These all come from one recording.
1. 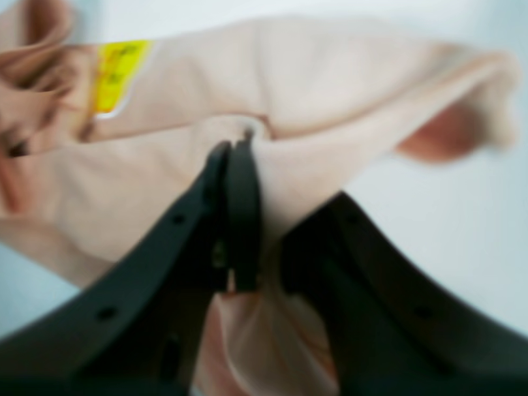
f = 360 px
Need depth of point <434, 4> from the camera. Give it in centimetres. around 17 centimeters
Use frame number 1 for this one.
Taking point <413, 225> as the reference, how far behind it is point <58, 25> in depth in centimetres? around 12 centimeters
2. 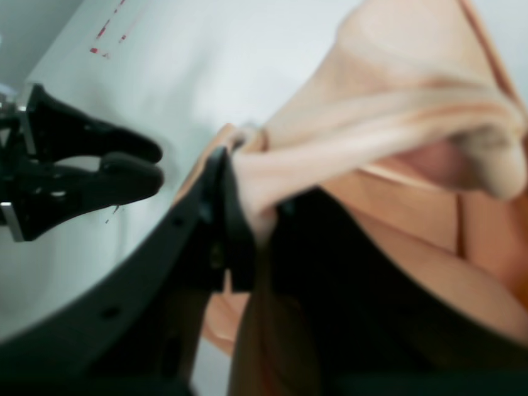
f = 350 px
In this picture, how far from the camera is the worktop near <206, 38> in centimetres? around 44 centimeters
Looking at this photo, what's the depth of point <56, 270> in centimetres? around 39 centimeters
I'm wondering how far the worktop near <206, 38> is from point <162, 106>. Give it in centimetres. around 11 centimeters
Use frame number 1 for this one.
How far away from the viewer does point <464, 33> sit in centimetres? around 16 centimeters
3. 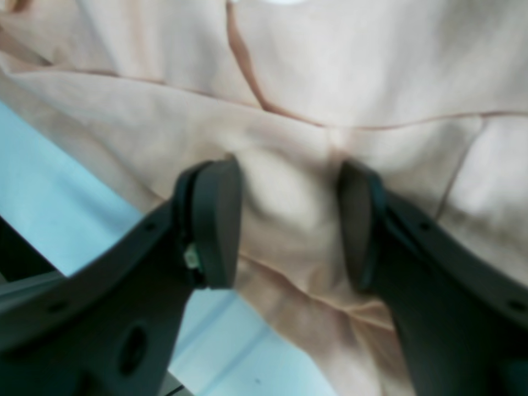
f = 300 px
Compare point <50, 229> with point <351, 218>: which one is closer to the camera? point <351, 218>
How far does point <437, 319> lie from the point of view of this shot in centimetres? around 7 centimeters
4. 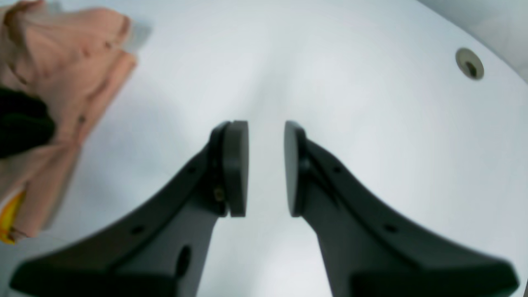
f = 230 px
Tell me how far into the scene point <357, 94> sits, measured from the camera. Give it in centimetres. around 34 centimeters
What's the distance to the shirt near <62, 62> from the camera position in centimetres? around 24 centimeters
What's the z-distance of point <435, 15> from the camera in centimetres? around 43 centimeters
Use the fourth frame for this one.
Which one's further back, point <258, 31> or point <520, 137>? point <520, 137>
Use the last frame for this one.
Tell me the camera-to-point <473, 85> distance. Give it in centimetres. around 41 centimeters
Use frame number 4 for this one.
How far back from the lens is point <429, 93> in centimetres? around 38 centimeters
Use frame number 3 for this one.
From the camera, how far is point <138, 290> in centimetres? around 7 centimeters
